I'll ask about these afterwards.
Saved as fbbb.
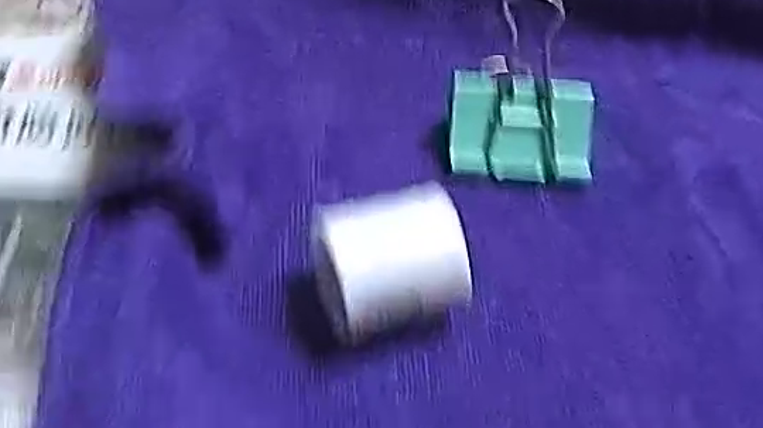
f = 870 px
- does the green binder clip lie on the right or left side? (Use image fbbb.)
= right
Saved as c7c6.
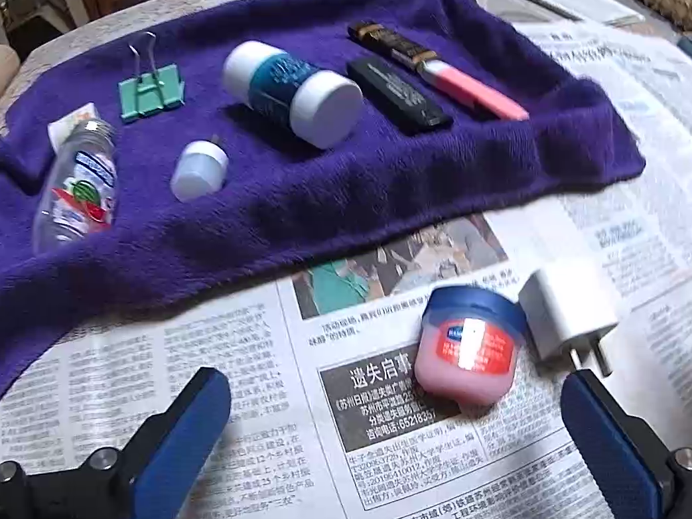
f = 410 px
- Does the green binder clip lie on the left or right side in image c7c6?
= left
